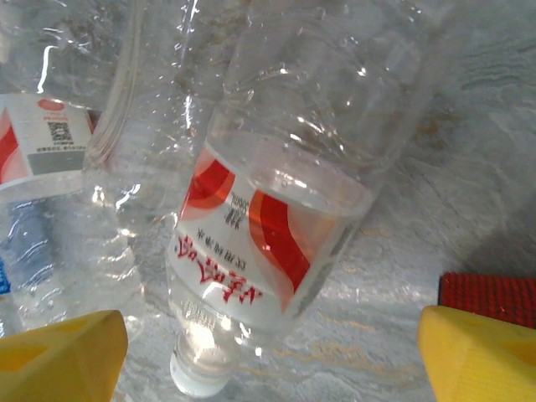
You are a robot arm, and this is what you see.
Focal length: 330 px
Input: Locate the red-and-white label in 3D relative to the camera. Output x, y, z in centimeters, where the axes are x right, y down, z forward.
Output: (0.0, 0.5, 9.7)
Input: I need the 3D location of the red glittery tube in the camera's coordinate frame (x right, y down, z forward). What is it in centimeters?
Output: (7.0, 3.1, 10.3)
